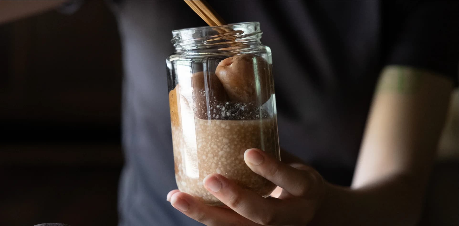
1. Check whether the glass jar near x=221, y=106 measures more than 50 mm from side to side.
Yes
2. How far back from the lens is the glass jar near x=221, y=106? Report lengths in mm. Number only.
471
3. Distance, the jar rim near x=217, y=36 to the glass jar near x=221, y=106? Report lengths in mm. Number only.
52
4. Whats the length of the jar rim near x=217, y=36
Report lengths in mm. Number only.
68
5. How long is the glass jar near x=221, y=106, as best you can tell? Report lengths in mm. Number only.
131
